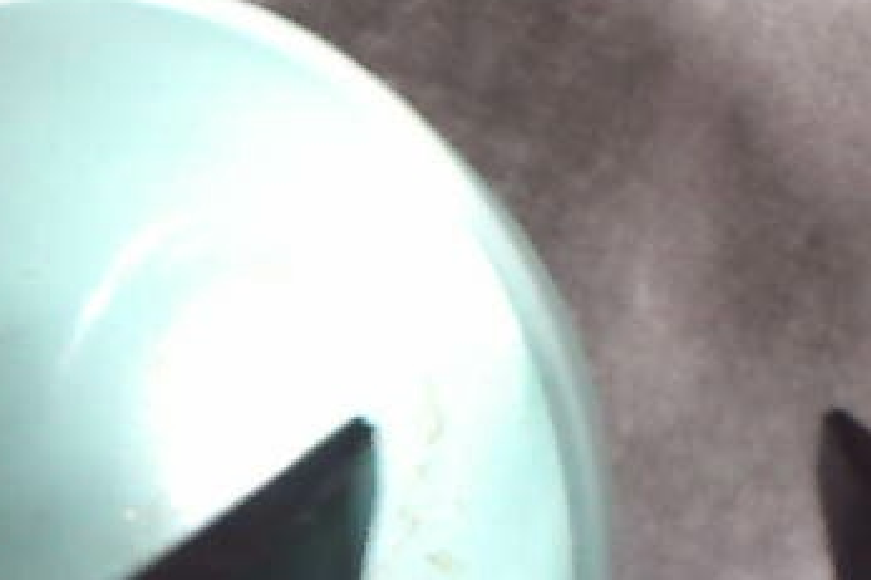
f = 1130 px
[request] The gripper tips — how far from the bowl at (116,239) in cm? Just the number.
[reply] 8.1
